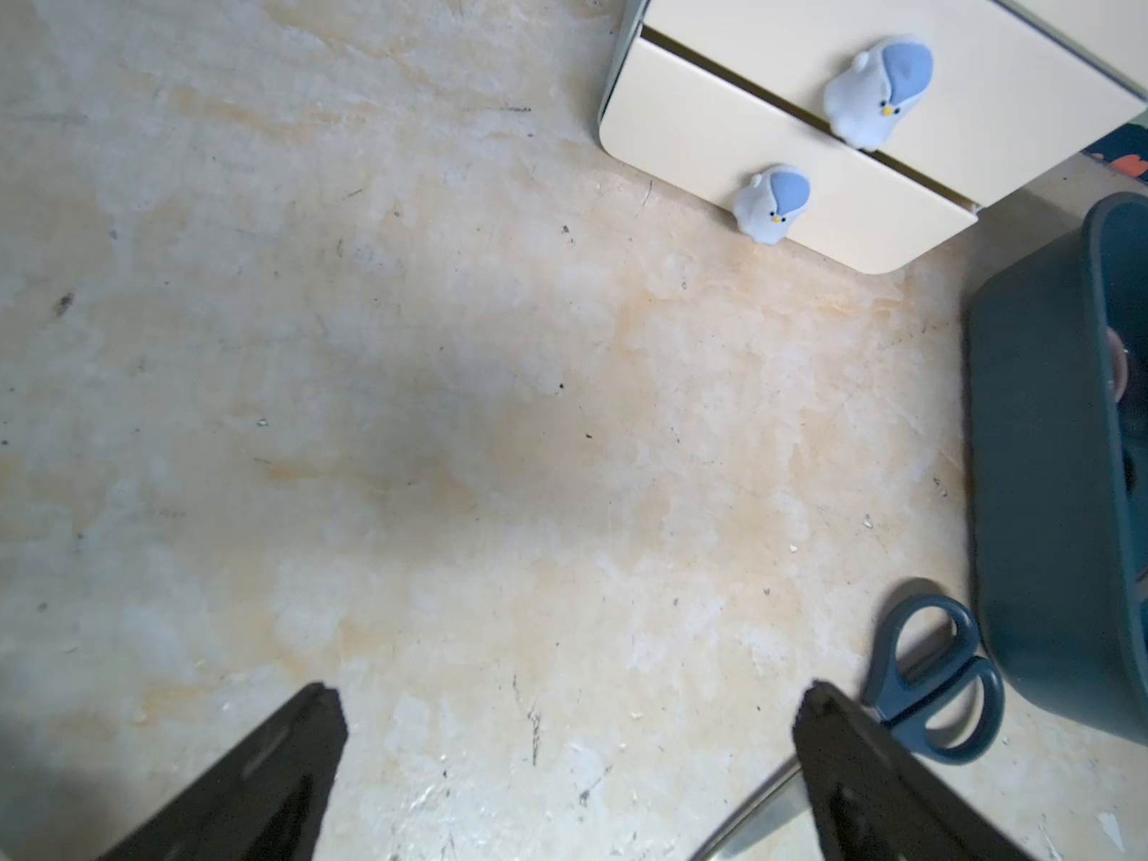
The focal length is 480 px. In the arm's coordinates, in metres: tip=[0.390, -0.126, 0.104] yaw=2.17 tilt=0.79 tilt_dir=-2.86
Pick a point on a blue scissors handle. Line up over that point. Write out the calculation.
Blue scissors handle: at (903, 701)
Going straight down, the gripper lands at: (509, 646)
Error right in the image ≈ 0.169 m
Error up in the image ≈ -0.027 m
Image right, in the arm's axes = (cos(yaw), sin(yaw)) = (cos(2.17), sin(2.17)) = (-0.564, 0.826)
Image up, in the arm's axes = (-sin(yaw), cos(yaw)) = (-0.826, -0.564)
Move = error right × image right + error up × image up = 0.169 × (-0.564, 0.826) + (-0.027) × (-0.826, -0.564) = (-0.073, 0.155) m
Target = tip + move = (0.390, -0.126) + (-0.073, 0.155) = (0.317, 0.029) m
Distance to move = √((-0.073)² + 0.155²) = 0.171 m
Lined up before moving (within 0.02 m)? 0.171 ≥ 0.02, so no
